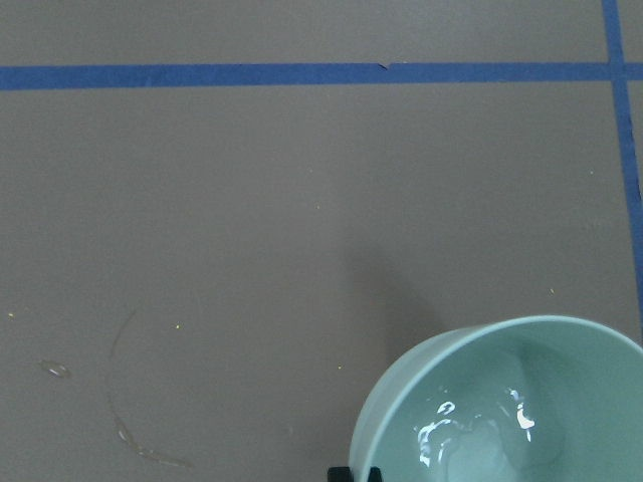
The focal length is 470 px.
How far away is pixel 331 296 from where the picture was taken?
213mm

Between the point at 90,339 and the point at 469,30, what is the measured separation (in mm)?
225

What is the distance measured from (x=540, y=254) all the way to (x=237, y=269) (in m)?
0.150

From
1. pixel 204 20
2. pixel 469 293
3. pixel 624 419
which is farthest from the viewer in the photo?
pixel 469 293

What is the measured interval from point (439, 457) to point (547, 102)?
0.591 ft

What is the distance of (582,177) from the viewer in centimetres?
24.1

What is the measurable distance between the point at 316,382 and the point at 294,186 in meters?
0.089

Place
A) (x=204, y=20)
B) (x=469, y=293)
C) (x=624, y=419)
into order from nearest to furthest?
1. (x=624, y=419)
2. (x=204, y=20)
3. (x=469, y=293)

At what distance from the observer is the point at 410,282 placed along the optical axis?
22.1cm

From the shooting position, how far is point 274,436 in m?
0.206

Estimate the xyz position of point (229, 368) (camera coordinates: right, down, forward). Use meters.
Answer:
(-0.040, 0.055, 0.203)

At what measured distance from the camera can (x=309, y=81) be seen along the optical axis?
0.700 feet

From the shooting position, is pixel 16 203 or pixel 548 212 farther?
pixel 548 212

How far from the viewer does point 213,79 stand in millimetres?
205

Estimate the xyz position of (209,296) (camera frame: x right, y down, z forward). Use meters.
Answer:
(-0.049, 0.023, 0.202)

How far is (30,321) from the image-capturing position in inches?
7.40

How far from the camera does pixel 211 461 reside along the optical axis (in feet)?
0.658

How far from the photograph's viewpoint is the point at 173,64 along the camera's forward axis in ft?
0.662

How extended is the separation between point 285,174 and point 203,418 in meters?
0.112

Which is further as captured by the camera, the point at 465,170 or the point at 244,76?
the point at 465,170

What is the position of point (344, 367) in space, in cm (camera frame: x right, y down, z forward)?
(1.0, 5.7, 21.3)

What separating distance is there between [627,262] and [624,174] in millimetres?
47

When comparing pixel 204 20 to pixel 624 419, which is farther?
pixel 204 20
